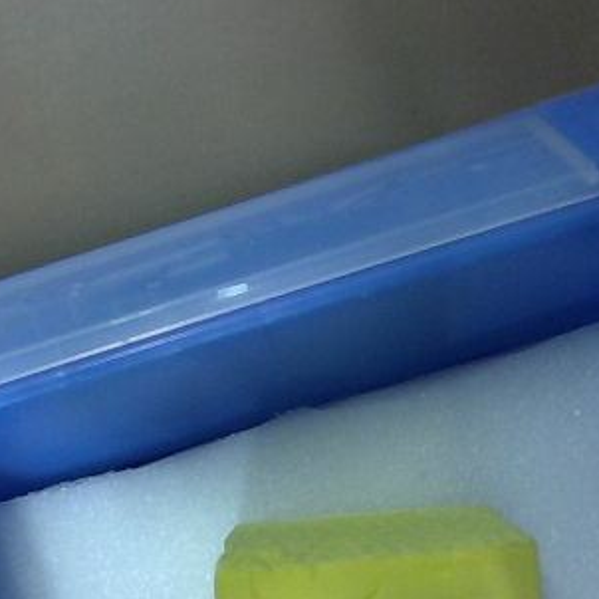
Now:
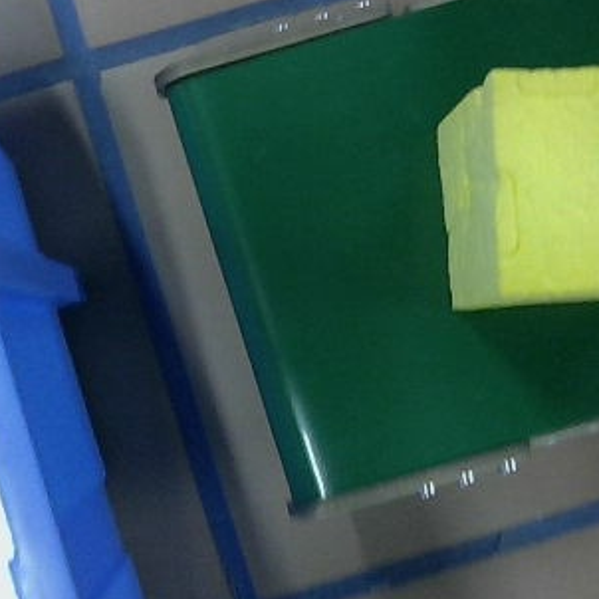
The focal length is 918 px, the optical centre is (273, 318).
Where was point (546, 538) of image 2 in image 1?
out of view
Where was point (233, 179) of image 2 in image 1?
out of view
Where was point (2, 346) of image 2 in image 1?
out of view
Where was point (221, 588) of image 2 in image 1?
out of view
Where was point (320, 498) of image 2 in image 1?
out of view
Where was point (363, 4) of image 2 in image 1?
out of view
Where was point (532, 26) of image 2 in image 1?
out of view
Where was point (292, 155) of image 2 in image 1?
out of view
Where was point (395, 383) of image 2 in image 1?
out of view
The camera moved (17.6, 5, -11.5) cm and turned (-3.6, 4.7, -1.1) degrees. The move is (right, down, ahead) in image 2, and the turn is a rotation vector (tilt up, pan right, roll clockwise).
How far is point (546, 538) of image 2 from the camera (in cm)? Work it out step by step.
In image 1: out of view, so can't triangulate
Estimated depth ≈ 37.5 cm
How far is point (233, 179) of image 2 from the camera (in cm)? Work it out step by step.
In image 1: out of view, so can't triangulate
Estimated depth ≈ 30.4 cm
